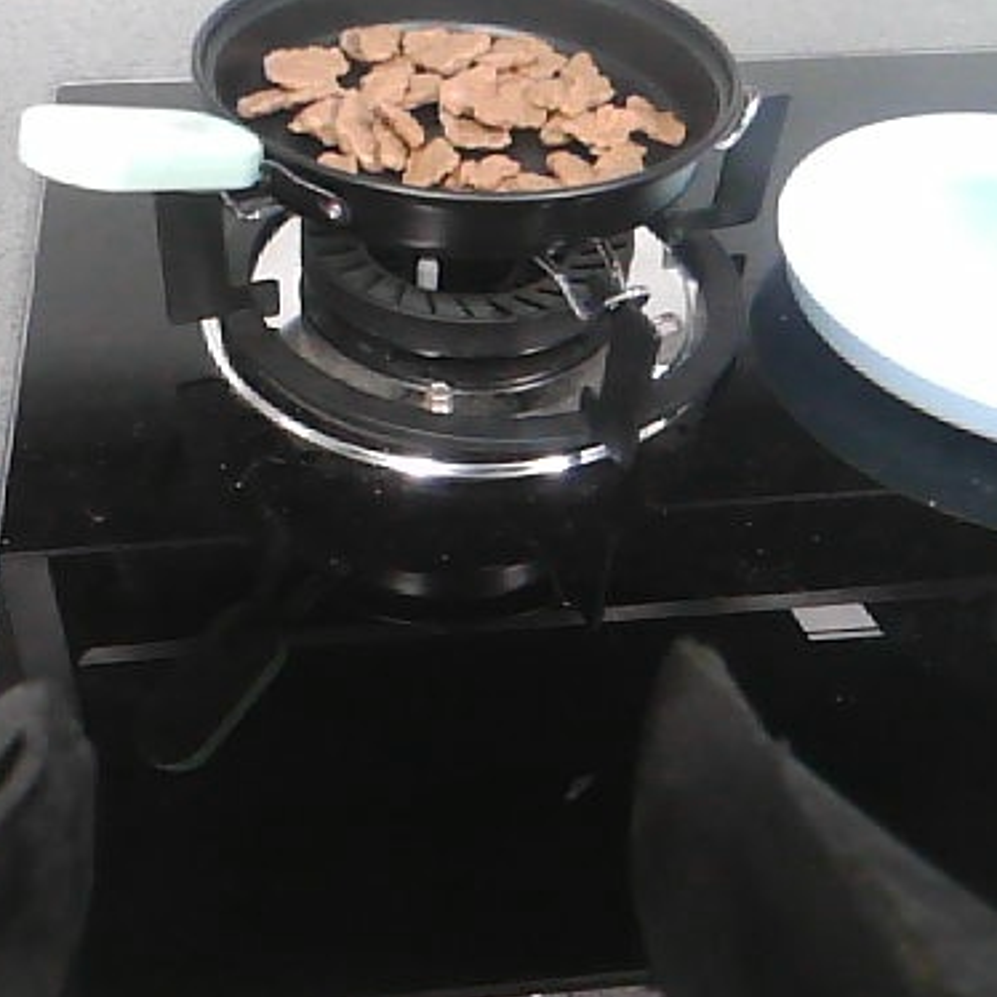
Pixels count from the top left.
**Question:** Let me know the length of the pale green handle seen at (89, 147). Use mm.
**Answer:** Around 60 millimetres, longest side.

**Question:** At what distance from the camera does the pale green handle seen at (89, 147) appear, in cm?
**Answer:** Roughly 29.2 centimetres from the viewpoint.

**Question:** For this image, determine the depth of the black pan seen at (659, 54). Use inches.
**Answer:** Looks like 16.9 inches.

